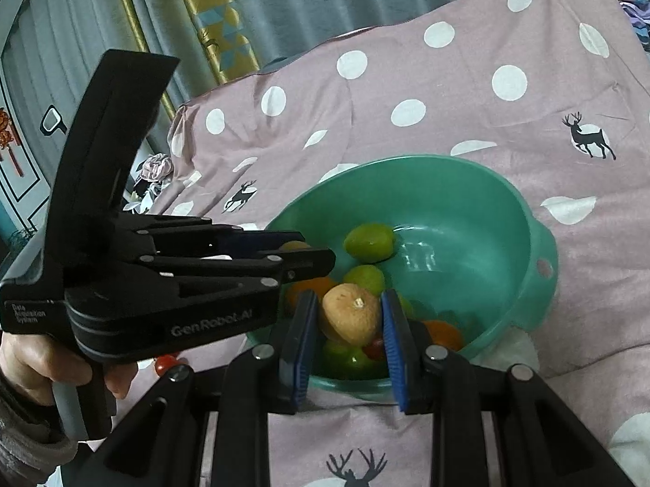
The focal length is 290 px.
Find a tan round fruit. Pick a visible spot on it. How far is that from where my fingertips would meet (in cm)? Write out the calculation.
Where the fingertips would meet: pixel (354, 305), depth ≈ 12.9 cm
Tan round fruit: pixel (351, 313), depth ≈ 10.6 cm
Ahead = object depth - fingertip depth = 10.6 - 12.9 = -2.3 cm
Right of the fingertips ≈ -0.1 cm
Down from the fingertips ≈ -0.3 cm
Straight-line distance = √(ahead² + right² + down²) = √((-2.3)² + (-0.1)² + (-0.3)²) = 2.3 cm
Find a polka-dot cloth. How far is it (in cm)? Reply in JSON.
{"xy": [582, 211], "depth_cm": 21.1}
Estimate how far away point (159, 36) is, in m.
0.754
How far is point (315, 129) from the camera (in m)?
0.588
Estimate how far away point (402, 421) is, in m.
0.145
